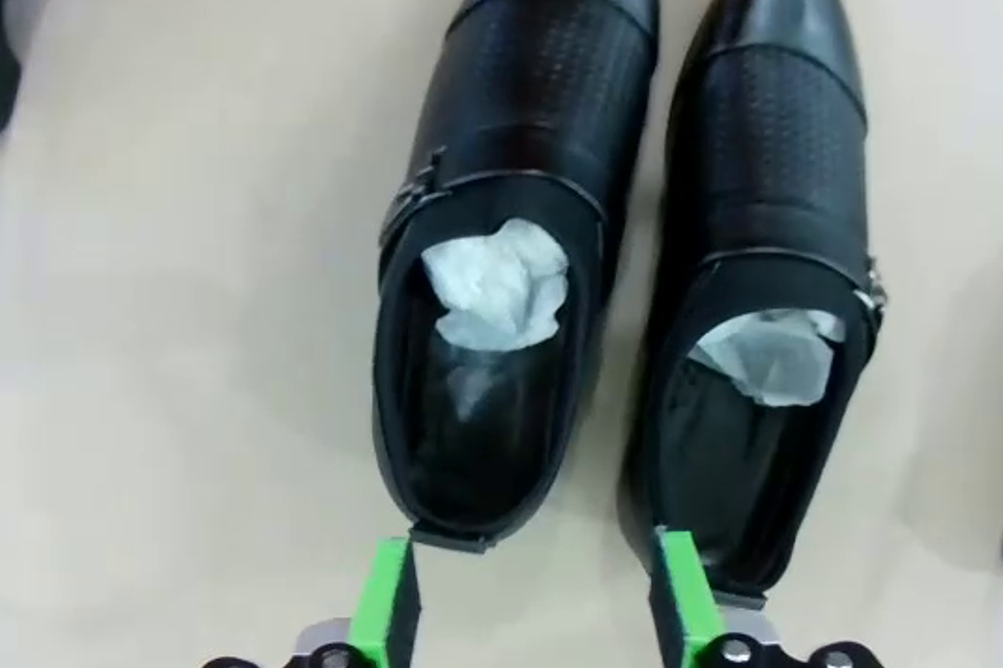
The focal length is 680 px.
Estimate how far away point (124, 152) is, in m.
0.284
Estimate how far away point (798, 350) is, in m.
0.225
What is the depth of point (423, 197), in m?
0.208
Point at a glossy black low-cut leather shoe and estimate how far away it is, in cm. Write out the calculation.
Location: (536, 100)
Endpoints: (394, 202), (618, 244)
Span in pixels = √((618 − 394)² + (244 − 202)²) = 228 px
Actual span ≈ 7.5 cm
Distance = focal length × actual span ÷ span in pixels = 680 × 7.5 ÷ 228 = 22.4 cm
